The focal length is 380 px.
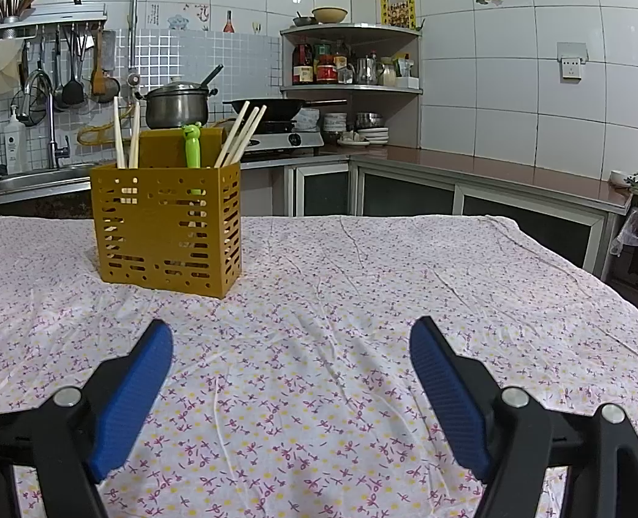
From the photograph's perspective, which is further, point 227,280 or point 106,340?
point 227,280

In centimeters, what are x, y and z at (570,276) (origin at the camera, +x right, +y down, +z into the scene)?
(32.4, 3.1, 40.8)

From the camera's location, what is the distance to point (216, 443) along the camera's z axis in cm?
20.1

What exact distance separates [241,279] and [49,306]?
21.6 cm

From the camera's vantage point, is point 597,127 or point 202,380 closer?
point 202,380

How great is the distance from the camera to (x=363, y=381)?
26.3 cm

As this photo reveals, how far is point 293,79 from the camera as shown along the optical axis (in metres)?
1.886

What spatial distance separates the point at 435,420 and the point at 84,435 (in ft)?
0.690

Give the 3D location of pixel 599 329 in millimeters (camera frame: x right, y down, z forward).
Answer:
(282, 79, 298)

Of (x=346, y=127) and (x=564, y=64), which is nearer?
(x=564, y=64)

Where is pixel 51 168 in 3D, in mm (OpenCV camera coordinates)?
(-1058, -338, 1187)

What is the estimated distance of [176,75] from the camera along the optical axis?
1512mm

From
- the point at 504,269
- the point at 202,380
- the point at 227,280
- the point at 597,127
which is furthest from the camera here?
the point at 597,127

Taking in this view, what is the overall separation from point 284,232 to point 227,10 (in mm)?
1601

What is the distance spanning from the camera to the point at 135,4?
1.244m

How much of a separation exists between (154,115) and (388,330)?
1.262 meters

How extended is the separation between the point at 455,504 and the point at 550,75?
172.4 cm

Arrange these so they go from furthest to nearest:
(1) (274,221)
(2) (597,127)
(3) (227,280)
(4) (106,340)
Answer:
1. (2) (597,127)
2. (1) (274,221)
3. (3) (227,280)
4. (4) (106,340)

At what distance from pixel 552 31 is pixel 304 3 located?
1.372 metres

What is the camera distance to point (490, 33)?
1421mm

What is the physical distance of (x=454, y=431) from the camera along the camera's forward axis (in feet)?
0.267

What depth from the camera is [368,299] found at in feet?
1.239

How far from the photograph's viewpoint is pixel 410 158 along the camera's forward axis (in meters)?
1.470
